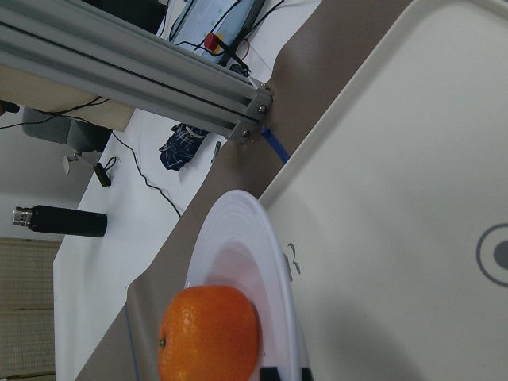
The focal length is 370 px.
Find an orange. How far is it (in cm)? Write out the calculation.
Pixel: (209, 333)
Opposite edges: (159, 333), (259, 333)
Span in pixels = 259 - 159 = 100 px
Real span ≈ 5.4 cm
Depth = focal length · real span / span in pixels = 370 · 5.4 / 100 = 20.0 cm
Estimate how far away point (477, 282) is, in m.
0.22
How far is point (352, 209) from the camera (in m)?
0.30
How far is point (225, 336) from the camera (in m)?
0.18
